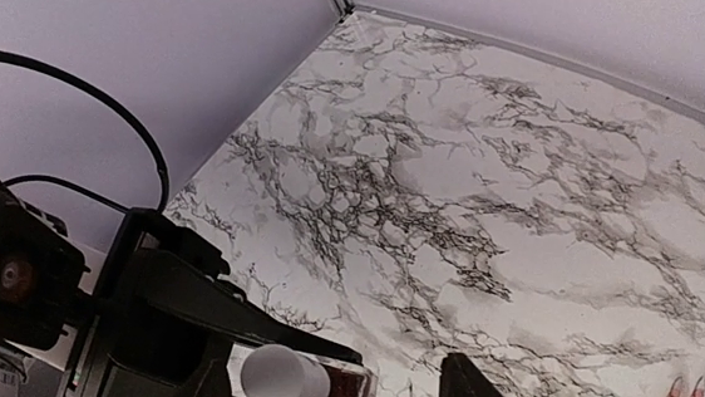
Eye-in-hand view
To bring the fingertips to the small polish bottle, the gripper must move 0 cm to the left, 2 cm down and 1 cm forward.
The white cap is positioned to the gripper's left.
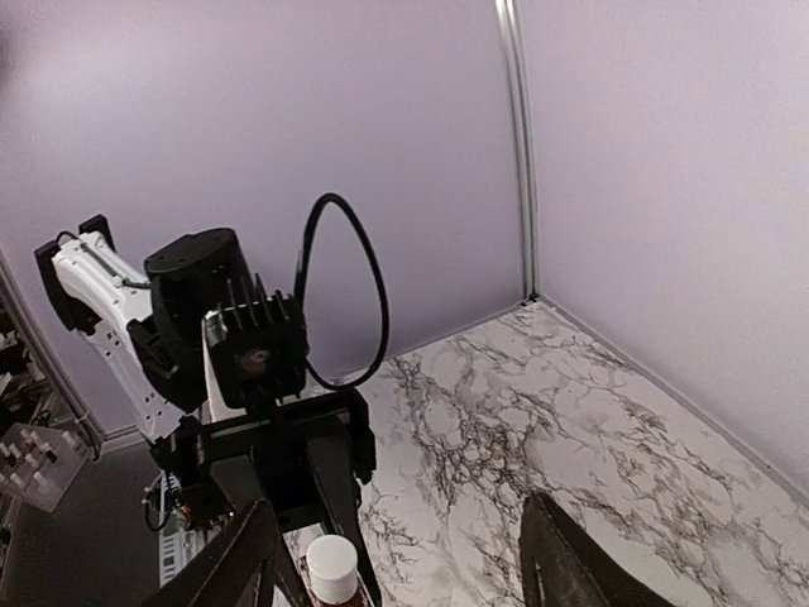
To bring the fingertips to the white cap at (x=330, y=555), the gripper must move 2 cm to the left, 3 cm down and 1 cm forward.
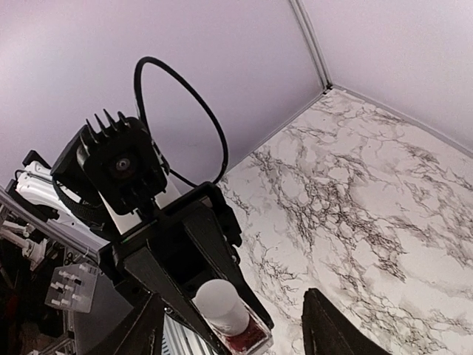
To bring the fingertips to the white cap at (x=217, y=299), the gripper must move 1 cm to the left, 1 cm up and 0 cm back.
